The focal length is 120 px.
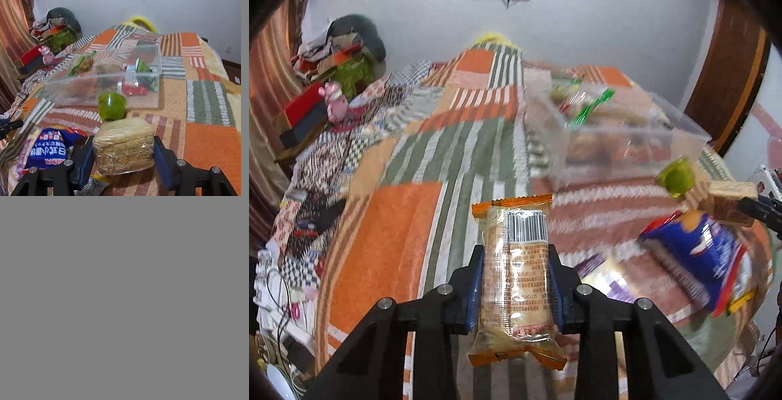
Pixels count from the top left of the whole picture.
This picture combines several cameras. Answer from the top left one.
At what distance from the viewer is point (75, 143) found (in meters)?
0.175

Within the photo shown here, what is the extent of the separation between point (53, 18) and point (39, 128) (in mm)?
1892

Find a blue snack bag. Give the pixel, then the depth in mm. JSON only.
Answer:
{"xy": [46, 150], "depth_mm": 124}

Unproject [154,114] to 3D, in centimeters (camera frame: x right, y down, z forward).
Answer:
(5.8, 2.7, 20.7)

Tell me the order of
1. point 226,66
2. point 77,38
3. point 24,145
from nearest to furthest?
point 24,145 < point 226,66 < point 77,38

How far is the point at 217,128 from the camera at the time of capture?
0.151 meters

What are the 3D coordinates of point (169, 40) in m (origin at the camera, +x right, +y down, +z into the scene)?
(0.269, -0.325, 0.603)

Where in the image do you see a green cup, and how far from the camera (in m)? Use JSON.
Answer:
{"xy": [112, 109], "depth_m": 0.189}

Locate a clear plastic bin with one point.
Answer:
(107, 88)

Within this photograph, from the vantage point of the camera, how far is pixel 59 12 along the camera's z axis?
132.9 cm

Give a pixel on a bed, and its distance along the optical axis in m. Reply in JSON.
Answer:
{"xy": [215, 142], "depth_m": 0.135}

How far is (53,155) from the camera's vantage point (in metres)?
0.121

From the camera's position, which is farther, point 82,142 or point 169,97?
point 169,97

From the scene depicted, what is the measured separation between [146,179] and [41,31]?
80.07 inches

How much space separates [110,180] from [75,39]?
201.2 cm

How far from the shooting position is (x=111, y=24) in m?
1.497

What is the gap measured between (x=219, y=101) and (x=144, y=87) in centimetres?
15.8

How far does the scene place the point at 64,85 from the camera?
23.5 centimetres

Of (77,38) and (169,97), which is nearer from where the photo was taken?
(169,97)

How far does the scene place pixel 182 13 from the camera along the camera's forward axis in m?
1.092

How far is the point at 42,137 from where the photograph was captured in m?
0.139
